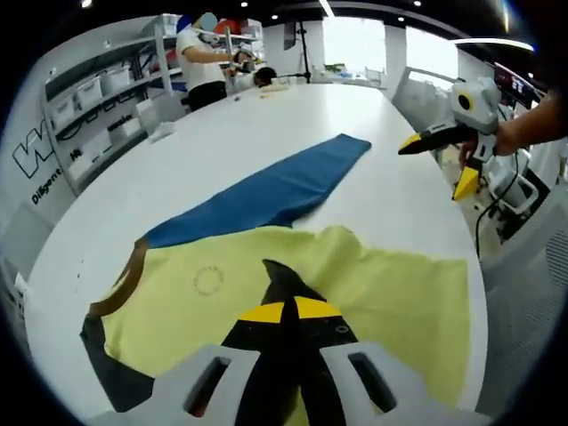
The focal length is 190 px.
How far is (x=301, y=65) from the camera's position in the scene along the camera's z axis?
1.559 m

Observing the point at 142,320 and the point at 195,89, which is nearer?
the point at 142,320

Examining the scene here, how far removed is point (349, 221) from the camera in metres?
0.214

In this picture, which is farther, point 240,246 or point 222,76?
point 222,76

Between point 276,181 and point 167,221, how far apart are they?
173 mm

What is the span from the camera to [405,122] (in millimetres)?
500

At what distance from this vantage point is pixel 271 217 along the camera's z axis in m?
0.215

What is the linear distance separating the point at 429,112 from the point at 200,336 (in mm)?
1030

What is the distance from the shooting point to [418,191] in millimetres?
239

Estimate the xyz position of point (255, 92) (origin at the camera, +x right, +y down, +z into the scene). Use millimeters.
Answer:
(-230, -946, 1256)

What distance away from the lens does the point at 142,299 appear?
5.96 inches

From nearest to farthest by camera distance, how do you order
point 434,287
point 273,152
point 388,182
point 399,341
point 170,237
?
point 399,341 → point 434,287 → point 170,237 → point 388,182 → point 273,152

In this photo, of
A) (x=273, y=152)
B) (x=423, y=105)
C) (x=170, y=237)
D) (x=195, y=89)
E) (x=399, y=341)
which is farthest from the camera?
(x=195, y=89)

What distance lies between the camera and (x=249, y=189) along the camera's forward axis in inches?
10.75

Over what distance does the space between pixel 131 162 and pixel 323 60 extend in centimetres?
530.2

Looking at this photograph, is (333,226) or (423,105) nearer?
(333,226)

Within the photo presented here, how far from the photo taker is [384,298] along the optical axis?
0.139 metres

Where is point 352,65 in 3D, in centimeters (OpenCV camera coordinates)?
(174.6, -384.3, 357.8)

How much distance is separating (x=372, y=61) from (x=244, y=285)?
5620 millimetres

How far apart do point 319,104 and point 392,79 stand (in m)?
4.996

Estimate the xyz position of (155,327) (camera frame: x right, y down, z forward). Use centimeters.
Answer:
(-12.9, 11.4, 13.0)

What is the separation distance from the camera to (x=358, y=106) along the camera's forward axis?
2.131ft

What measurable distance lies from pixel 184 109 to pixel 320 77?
211.3 centimetres
